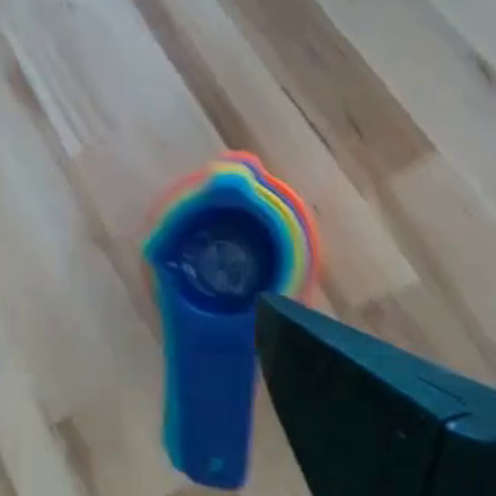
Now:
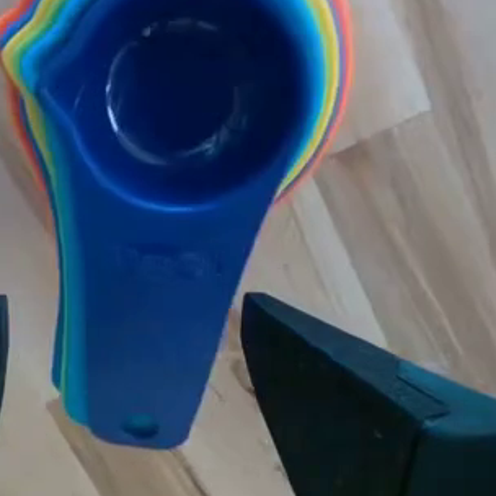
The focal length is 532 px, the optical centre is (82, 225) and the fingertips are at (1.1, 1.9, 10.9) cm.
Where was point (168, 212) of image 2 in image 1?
[218, 318]
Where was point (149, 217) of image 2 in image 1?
[209, 321]
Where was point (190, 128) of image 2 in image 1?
[228, 279]
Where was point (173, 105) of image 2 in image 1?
[222, 266]
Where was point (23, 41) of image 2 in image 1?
[149, 239]
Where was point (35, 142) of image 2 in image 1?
[153, 288]
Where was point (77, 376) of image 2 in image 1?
[176, 435]
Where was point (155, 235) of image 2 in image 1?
[212, 331]
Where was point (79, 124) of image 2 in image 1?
[171, 276]
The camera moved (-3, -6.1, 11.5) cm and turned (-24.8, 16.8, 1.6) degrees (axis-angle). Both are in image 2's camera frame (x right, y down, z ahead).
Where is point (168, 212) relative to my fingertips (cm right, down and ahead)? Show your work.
In image 1: (218, 318)
Lens distortion: small
Corrected for the turn = (218, 318) rotated by (24.8, -16.8, -1.6) degrees = (57, 81)
Parallax in y = 81 - 212 = -131 px
Pixels from centre = 81 - 225 = -144 px
Depth = (focal length * move down - pixels from centre * move ahead) / parallax = (532 * (-6.1) - (-144) * 11.5) / (-131) = (-3245.2 - (-1656)) / (-131) = -1589.2 / (-131) = 12.1 cm
Right of the camera = (x - centre x) * depth / focal length = (168 - 82) * 12.1 / 532 = 2.0 cm
Down from the camera = (y - centre y) * depth / focal length = (212 - 225) * 12.1 / 532 = -0.3 cm
From the fingertips = (right, down, depth) - fingertips = (2.0, -0.3, 12.1) - (1.1, 1.9, 10.9) = (0.9, -2.2, 1.2) cm
Between the fingers? no
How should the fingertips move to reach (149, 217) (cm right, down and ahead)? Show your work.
In image 1: (209, 321)
Lens distortion: small
Corrected for the turn = (209, 321) rotated by (24.8, -16.8, -1.6) degrees = (48, 84)
Parallax in y = 84 - 217 = -133 px
Pixels from centre = 84 - 225 = -141 px
Depth = (focal length * move down - pixels from centre * move ahead) / parallax = (532 * (-6.1) - (-141) * 11.5) / (-133) = (-3245.2 - (-1621.5)) / (-133) = -1623.7 / (-133) = 12.2 cm
Right of the camera = (x - centre x) * depth / focal length = (149 - 82) * 12.2 / 532 = 1.5 cm
Down from the camera = (y - centre y) * depth / focal length = (217 - 225) * 12.2 / 532 = -0.2 cm
From the fingertips = (right, down, depth) - fingertips = (1.5, -0.2, 12.2) - (1.1, 1.9, 10.9) = (0.4, -2.1, 1.3) cm
Between the fingers? no
